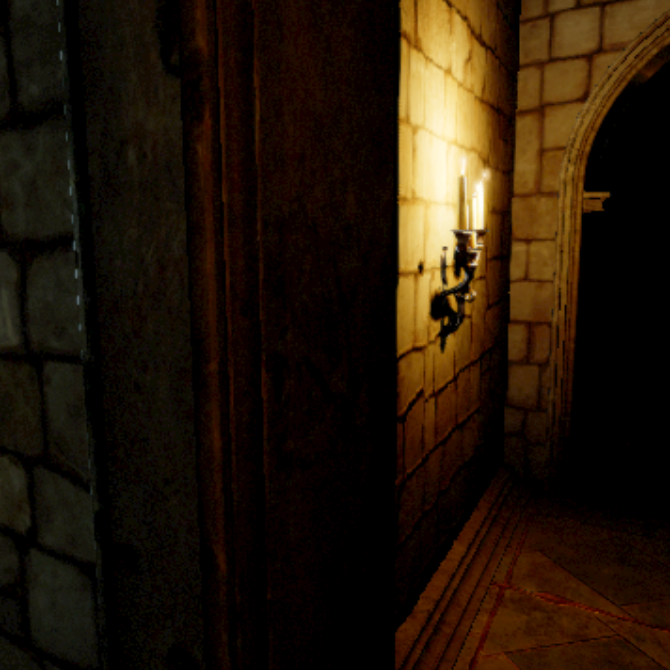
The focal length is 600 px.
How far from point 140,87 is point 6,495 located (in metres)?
1.51

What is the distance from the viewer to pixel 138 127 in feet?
3.95

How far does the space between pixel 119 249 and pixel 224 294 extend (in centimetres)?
28

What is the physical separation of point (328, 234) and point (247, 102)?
35 cm

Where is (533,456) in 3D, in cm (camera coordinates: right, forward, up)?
(170, 572, -108)

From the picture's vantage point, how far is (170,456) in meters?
1.29

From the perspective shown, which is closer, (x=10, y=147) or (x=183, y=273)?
(x=183, y=273)

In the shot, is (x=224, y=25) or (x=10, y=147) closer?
(x=224, y=25)

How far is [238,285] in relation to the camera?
1.22m

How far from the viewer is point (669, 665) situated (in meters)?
3.49

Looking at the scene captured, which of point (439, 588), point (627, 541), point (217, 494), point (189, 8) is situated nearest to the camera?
point (189, 8)

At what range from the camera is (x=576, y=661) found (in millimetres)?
3460

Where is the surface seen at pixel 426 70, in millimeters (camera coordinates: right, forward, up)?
(433, 3158, 1333)

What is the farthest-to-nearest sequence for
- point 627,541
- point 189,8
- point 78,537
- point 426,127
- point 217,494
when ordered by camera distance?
point 627,541 > point 426,127 > point 78,537 > point 217,494 > point 189,8

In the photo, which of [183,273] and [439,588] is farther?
[439,588]

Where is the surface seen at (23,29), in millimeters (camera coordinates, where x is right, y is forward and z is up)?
(-894, 1603, 880)

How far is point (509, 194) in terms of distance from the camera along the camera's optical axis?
527 cm

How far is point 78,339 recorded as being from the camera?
5.49 feet

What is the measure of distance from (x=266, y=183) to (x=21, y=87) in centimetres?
99

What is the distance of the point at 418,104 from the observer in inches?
121

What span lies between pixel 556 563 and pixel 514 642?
1.04 metres

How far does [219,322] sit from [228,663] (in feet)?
2.49

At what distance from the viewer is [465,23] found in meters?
3.75
